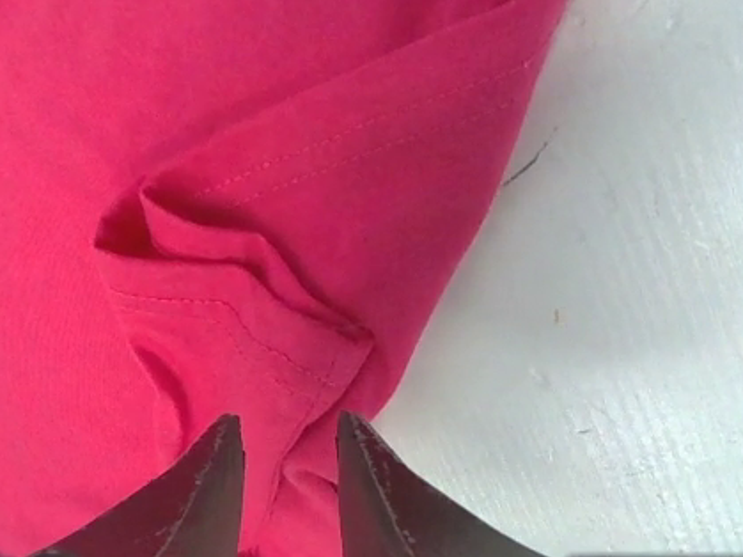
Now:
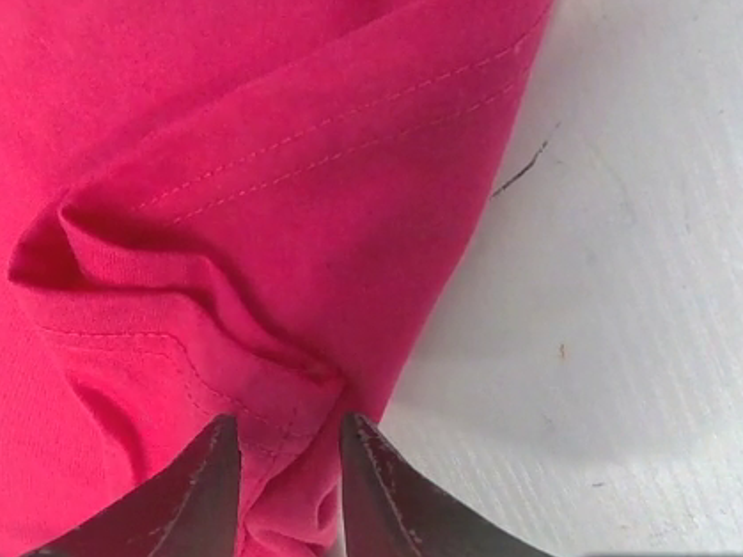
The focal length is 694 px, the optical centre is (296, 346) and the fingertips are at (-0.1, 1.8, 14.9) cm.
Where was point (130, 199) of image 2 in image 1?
[200, 183]
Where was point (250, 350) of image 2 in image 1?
[297, 311]
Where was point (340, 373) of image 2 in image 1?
[370, 333]
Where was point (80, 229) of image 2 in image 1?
[158, 206]
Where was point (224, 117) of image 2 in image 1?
[284, 117]
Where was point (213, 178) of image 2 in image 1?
[271, 167]
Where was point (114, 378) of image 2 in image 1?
[170, 342]
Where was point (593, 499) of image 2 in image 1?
[579, 445]
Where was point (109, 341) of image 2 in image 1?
[171, 306]
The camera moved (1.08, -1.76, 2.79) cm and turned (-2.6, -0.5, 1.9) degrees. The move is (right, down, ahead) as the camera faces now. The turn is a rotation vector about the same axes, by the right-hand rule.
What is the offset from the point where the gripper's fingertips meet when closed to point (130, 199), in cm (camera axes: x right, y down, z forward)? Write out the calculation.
Match in image 1: (200, 183)
Lens distortion: small
Corrected for the turn = (200, 183) rotated by (2.6, 0.5, -1.9) degrees = (199, 153)
Parallax in x = 199 - 130 = 69 px
Pixels from centre = 199 - 296 = -97 px
Depth = (focal length × move right - pixels from centre × move ahead) / parallax = (694 × 1.08 - (-97) × 2.79) / 69 = (749.52 - (-270.63)) / 69 = 1020.15 / 69 = 14.8 cm
Right of the camera = (x - centre x) × depth / focal length = (130 - 296) × 14.8 / 694 = -3.5 cm
Down from the camera = (y - centre y) × depth / focal length = (199 - 346) × 14.8 / 694 = -3.1 cm
Offset = (right, down, depth) - fingertips = (-3.5, -3.1, 14.8) - (-0.1, 1.8, 14.9) = (-3.4, -4.9, -0.1) cm
Between the fingers? no
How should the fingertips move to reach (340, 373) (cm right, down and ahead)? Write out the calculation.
Match in image 1: (370, 333)
Lens distortion: small
Corrected for the turn = (370, 333) rotated by (2.6, 0.5, -1.9) degrees = (375, 299)
Parallax in y = 299 - 373 = -74 px
Pixels from centre = 299 - 346 = -47 px
Depth = (focal length × move down - pixels from centre × move ahead) / parallax = (694 × (-1.76) - (-47) × 2.79) / (-74) = (-1221.44 - (-131.13)) / (-74) = -1090.31 / (-74) = 14.7 cm
Right of the camera = (x - centre x) × depth / focal length = (340 - 296) × 14.7 / 694 = 0.9 cm
Down from the camera = (y - centre y) × depth / focal length = (373 - 346) × 14.7 / 694 = 0.6 cm
Offset = (right, down, depth) - fingertips = (0.9, 0.6, 14.7) - (-0.1, 1.8, 14.9) = (1.0, -1.2, -0.2) cm
Between the fingers? maybe
